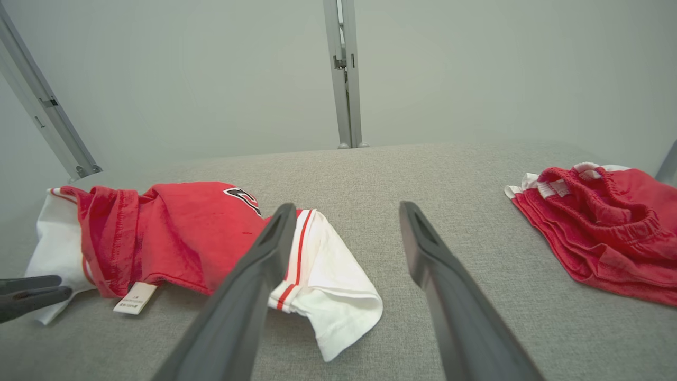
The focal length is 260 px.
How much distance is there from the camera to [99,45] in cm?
76.3

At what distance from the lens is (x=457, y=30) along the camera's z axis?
26.31 inches

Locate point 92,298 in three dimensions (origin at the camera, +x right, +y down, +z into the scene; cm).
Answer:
(-24.9, 11.0, 25.5)

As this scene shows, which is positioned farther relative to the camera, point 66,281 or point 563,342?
point 66,281

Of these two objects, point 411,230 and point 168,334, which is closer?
point 411,230

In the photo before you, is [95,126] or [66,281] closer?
[66,281]

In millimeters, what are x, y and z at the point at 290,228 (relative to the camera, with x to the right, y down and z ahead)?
(-17, 14, 98)

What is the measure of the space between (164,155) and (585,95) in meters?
1.378

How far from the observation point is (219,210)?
0.746ft

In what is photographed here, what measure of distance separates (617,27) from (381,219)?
868 mm

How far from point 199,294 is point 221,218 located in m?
0.085

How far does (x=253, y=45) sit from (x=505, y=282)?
31.93 inches

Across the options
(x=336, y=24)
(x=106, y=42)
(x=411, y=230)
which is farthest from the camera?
(x=106, y=42)

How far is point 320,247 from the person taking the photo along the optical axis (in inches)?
9.16

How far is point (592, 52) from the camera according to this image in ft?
2.153

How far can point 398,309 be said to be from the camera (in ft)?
0.703

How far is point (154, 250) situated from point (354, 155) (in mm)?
334

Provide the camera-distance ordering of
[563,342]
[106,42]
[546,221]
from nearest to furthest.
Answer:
[563,342] < [546,221] < [106,42]

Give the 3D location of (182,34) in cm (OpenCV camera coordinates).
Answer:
(-44.7, -45.0, 73.5)

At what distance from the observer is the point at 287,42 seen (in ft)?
2.385

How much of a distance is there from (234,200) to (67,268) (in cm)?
17.1

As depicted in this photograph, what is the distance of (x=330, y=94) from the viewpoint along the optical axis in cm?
79.4

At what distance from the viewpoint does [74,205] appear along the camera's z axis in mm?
256
